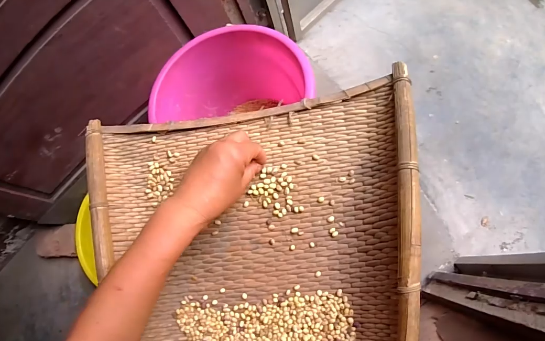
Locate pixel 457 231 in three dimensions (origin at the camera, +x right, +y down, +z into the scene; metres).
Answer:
(0.521, 0.157, 0.788)

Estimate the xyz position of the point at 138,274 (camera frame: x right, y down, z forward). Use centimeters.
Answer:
(-12.9, 9.9, 28.0)

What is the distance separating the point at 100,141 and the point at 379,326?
1.428 feet

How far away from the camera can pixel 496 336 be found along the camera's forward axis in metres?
0.31

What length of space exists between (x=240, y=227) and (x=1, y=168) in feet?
2.11

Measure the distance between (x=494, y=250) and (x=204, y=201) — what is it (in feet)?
2.98

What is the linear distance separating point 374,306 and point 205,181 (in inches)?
9.46

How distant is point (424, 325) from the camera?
53.3 centimetres

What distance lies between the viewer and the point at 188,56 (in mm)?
690

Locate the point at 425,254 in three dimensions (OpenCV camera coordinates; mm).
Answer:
(413, 211, 772)

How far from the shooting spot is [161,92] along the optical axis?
0.68m

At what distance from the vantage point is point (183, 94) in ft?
2.45

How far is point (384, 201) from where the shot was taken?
36.5 cm

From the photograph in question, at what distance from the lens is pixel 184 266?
1.365 ft

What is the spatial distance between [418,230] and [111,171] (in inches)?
15.72

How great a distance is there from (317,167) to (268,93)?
0.52 metres

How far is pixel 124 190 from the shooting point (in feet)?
1.36

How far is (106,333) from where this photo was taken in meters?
0.25
